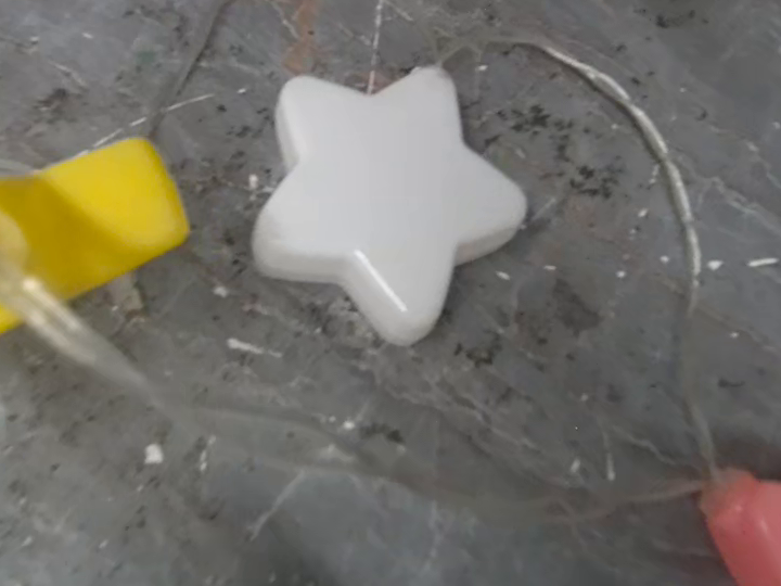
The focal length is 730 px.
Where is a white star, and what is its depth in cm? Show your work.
Position in the image: (389, 202)
Edges: (278, 131), (495, 248)
Apparent size = √((495 - 278)² + (248 - 131)²) = 247 px
Actual size ≈ 5.1 cm
Distance from the camera = focal length · actual size / apparent size = 730 · 5.1 / 247 = 15.1 cm
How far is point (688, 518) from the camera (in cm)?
14.8
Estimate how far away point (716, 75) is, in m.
0.20
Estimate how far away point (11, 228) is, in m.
0.11
